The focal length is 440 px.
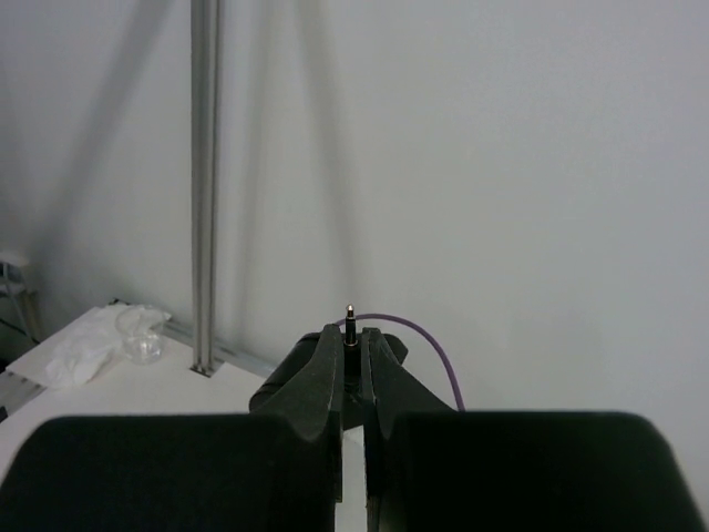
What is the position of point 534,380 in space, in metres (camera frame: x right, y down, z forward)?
(0.304, 0.193, 0.768)

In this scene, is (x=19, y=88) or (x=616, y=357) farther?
(x=19, y=88)

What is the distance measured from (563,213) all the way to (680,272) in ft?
0.60

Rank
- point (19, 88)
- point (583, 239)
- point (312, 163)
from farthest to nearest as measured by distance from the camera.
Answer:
point (19, 88) > point (312, 163) > point (583, 239)

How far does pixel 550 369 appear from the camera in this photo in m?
0.75

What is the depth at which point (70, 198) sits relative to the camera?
2.984 feet

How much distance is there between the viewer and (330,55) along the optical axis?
0.60 meters

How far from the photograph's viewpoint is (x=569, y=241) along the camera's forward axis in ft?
2.05

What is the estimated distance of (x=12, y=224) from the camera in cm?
101.6

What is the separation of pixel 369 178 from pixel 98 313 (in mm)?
657

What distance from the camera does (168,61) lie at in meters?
0.69

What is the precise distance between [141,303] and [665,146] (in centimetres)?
102.7

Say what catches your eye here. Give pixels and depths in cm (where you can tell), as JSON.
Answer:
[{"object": "crumpled clear plastic bag", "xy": [105, 338]}, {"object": "aluminium post", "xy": [205, 188], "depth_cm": 68.8}]

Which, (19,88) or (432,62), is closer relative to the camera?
(432,62)

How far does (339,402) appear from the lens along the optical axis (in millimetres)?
84

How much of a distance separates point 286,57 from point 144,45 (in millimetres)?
253

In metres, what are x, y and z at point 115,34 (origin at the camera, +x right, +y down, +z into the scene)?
(-0.397, -0.381, 0.693)

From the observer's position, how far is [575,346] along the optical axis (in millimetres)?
710
